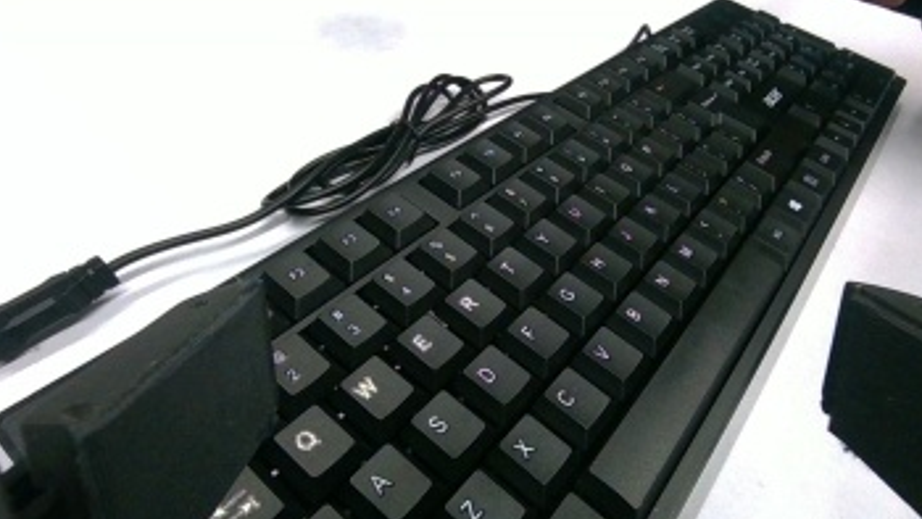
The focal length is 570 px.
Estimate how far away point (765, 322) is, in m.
0.185
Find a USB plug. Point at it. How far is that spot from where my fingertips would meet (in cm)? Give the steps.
Where the fingertips would meet: pixel (546, 301), depth ~ 11.4 cm
USB plug: pixel (27, 320), depth ~ 15.0 cm
Forward = object depth - fingertip depth = 15.0 - 11.4 = 3.6 cm
Right of the fingertips ~ -13.4 cm
Down from the fingertips ~ 0.7 cm
Distance = sqrt(forward**2 + right**2 + down**2) = sqrt(3.6**2 + (-13.4)**2 + 0.7**2) = 13.9 cm
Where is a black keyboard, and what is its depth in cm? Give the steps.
Position in the image: (528, 317)
Edges: (335, 219), (722, 423)
Apparent size = sqrt((722 - 335)**2 + (423 - 219)**2) = 437 px
Actual size ~ 12.8 cm
Distance from the camera = focal length * actual size / apparent size = 570 * 12.8 / 437 = 16.7 cm
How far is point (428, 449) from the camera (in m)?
0.133
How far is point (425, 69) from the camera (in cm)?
29.2
